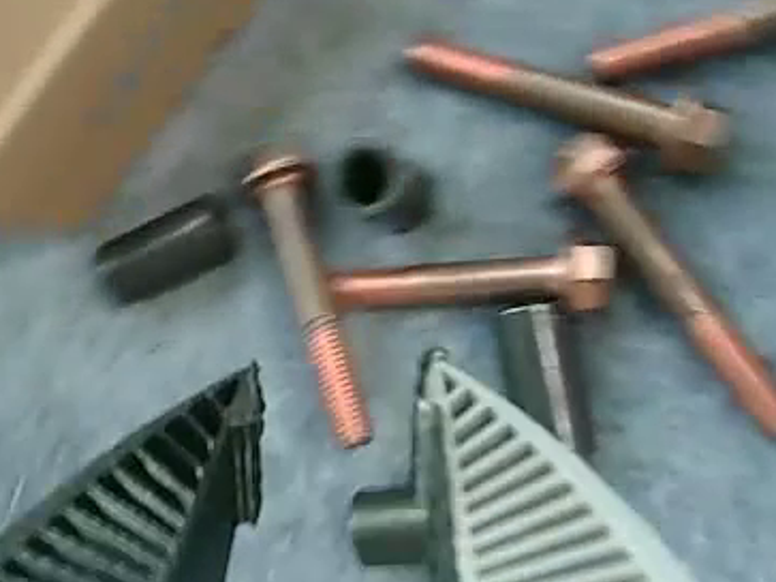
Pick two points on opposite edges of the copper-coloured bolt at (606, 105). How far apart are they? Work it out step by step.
True size ≈ 7.1 cm
Endpoints: (431, 41), (726, 150)
Size in the image = sqrt((726 - 431)^2 + (150 - 41)^2) = 314 px
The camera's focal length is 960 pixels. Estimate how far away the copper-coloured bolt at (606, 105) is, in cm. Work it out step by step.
Depth = focal length * true size / size in the image = 960 * 7.1 / 314 = 21.7 cm
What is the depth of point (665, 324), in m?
0.21
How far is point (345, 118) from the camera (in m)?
0.25
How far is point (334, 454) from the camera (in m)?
0.24
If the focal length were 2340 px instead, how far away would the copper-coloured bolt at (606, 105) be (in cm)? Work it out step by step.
Depth = focal length * true size / size in the image = 2340 * 7.1 / 314 = 52.9 cm
